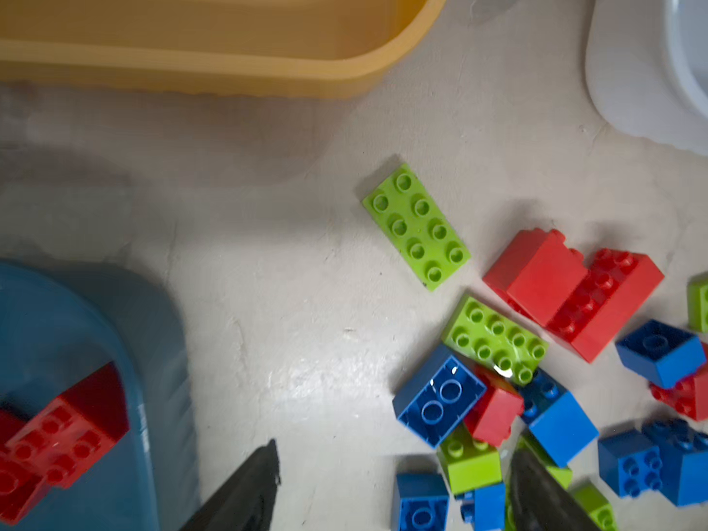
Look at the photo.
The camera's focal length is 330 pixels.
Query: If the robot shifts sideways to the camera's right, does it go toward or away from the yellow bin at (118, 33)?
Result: Away from
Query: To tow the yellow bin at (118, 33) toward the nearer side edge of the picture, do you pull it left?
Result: Yes
